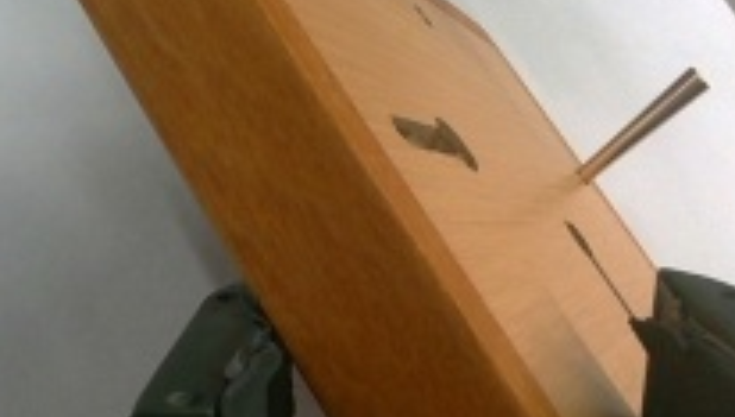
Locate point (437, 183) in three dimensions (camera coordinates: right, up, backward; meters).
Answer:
(0.008, 0.003, -0.093)

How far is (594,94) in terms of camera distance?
1.000 ft

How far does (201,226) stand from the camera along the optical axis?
178mm

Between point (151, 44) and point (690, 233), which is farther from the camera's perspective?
point (690, 233)

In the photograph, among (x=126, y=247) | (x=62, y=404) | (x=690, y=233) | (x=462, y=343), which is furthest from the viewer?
(x=690, y=233)

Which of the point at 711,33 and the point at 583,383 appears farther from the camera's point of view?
the point at 711,33

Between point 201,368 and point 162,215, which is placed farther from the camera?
point 162,215

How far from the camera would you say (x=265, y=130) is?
3.28 inches

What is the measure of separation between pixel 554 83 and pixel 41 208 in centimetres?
19.7

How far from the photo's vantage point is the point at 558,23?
1.053 feet

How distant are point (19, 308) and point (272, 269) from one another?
84 mm

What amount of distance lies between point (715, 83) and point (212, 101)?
13.65 inches

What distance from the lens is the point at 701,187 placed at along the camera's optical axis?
0.311m

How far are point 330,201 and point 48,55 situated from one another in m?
0.127

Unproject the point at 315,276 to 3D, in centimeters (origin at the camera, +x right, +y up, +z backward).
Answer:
(-0.5, -0.7, -8.1)

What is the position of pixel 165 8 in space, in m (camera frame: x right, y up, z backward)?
(-0.022, 0.021, -0.087)

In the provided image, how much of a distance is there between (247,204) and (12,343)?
8.1 centimetres

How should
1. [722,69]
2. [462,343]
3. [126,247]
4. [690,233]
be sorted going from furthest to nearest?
[722,69] > [690,233] > [126,247] > [462,343]

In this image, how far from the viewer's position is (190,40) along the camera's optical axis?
0.086 m

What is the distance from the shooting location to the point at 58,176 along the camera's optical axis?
166 mm

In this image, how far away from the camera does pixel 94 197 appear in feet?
0.550

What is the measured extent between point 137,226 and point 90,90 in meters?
0.036

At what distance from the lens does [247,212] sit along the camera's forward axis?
0.277 ft
